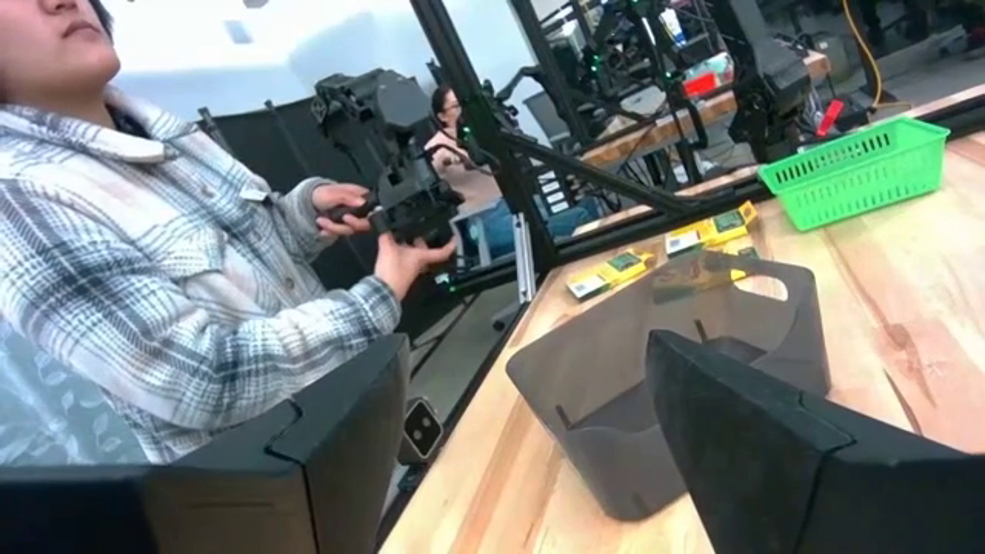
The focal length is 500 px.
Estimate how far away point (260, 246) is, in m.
0.714
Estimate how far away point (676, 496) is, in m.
0.306
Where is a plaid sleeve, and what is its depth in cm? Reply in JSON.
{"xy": [90, 300], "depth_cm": 46.7}
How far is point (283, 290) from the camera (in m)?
0.719
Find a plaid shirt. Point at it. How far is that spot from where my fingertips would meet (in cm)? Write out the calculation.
Where the fingertips would meet: pixel (541, 364), depth ≈ 10.9 cm
Plaid shirt: pixel (162, 290), depth ≈ 49.8 cm
Forward = object depth - fingertip depth = 49.8 - 10.9 = 38.9 cm
Right of the fingertips ≈ -34.3 cm
Down from the fingertips ≈ -0.7 cm
Distance = √(forward² + right² + down²) = √(38.9² + (-34.3)² + (-0.7)²) = 51.9 cm
